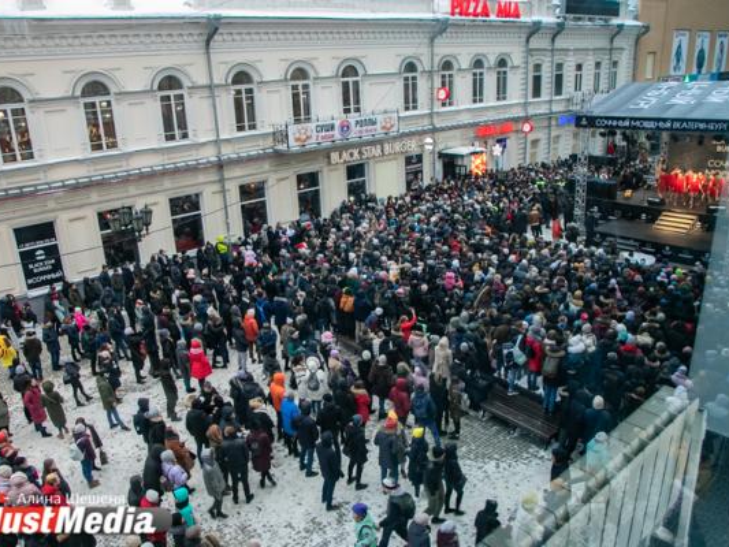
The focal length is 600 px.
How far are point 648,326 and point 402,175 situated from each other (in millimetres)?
17564

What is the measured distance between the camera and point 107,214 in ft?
63.9

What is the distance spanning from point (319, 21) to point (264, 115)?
414 cm

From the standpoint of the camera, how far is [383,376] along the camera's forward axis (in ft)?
35.4

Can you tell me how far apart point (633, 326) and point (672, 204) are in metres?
13.4

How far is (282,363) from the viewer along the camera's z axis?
13822 mm

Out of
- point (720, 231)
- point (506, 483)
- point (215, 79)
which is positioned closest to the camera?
point (720, 231)

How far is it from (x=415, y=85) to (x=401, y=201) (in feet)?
20.7

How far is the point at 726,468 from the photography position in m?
3.55

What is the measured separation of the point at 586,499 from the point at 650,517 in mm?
540

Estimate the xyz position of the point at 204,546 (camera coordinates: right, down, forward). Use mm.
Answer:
(-1881, 3205, 6984)

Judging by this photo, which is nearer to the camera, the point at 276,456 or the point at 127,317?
the point at 276,456

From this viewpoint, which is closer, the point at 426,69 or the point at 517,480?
the point at 517,480

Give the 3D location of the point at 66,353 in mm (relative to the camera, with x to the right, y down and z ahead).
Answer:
(-7687, 2063, 15231)

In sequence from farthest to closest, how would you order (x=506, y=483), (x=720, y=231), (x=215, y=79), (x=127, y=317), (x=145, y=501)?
1. (x=215, y=79)
2. (x=127, y=317)
3. (x=506, y=483)
4. (x=145, y=501)
5. (x=720, y=231)

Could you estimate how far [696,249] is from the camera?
19286 mm

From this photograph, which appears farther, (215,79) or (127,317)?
(215,79)

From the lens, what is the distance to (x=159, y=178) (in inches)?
795

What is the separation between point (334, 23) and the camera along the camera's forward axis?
2321cm

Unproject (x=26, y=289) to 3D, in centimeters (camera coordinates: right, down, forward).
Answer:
(-1042, 49, 1820)

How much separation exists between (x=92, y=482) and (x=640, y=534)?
8276 millimetres

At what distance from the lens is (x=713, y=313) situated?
4.46 m

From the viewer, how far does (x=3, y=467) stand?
804 centimetres
